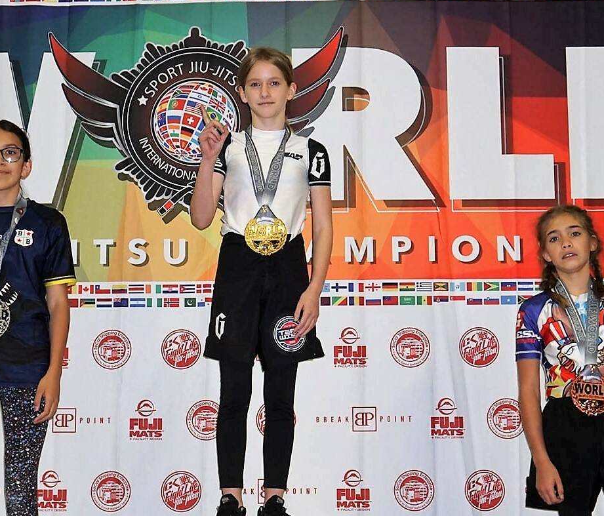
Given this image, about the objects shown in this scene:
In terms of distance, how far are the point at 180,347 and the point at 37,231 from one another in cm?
80

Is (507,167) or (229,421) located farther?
(507,167)

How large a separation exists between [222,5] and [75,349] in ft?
4.52

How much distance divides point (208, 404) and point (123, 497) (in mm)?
435

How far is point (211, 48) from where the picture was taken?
155 inches

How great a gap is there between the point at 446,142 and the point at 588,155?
520 millimetres

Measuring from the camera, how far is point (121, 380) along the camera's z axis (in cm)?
374

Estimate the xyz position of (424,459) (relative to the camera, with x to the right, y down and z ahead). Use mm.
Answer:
(429, 707, 3697)

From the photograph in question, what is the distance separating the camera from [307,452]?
3707mm

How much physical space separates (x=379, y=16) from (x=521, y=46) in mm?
537

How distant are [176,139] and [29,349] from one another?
1129mm

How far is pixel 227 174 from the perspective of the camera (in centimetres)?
324

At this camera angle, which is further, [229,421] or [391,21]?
[391,21]

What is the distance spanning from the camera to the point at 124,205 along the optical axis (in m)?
3.84

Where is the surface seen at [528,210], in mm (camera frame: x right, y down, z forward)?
(821, -173, 3869)

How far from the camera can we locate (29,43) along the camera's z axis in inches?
155

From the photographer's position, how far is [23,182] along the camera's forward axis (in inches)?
152

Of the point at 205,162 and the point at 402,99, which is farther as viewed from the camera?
the point at 402,99

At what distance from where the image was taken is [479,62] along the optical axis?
3.96 meters

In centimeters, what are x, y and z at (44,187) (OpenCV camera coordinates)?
(-94, -26, 385)

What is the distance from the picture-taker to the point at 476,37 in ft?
13.0
